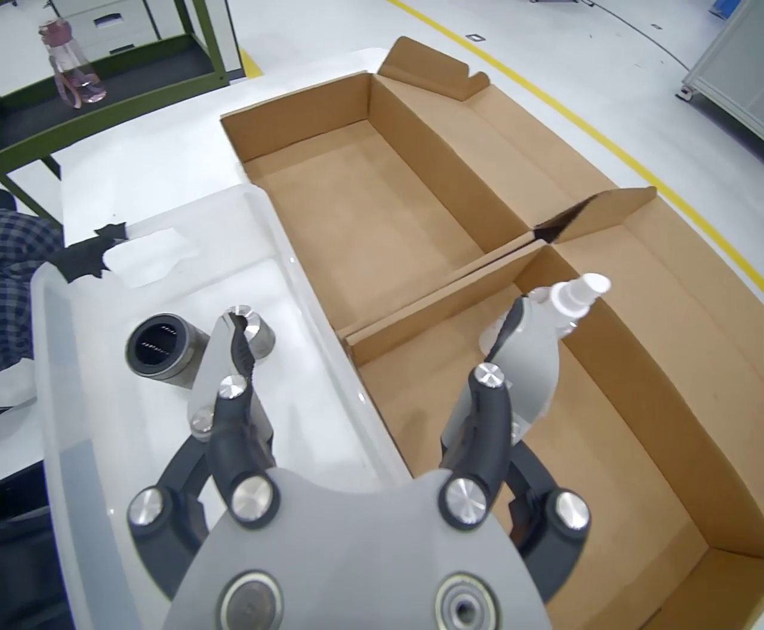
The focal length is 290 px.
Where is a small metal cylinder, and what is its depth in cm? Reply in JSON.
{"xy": [168, 337], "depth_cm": 24.5}
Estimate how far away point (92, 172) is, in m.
0.393
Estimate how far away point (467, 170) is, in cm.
30.8
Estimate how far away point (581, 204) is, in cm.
25.1
